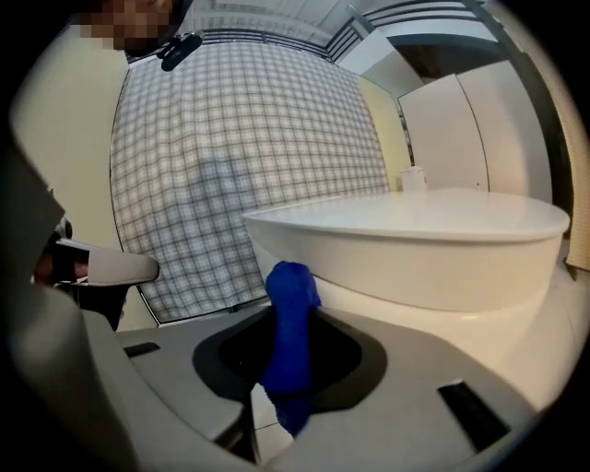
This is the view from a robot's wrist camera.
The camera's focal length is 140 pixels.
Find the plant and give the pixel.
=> There isn't a plant in this view.
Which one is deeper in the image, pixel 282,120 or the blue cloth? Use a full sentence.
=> Of the blue cloth and pixel 282,120, the one with the larger depth is pixel 282,120.
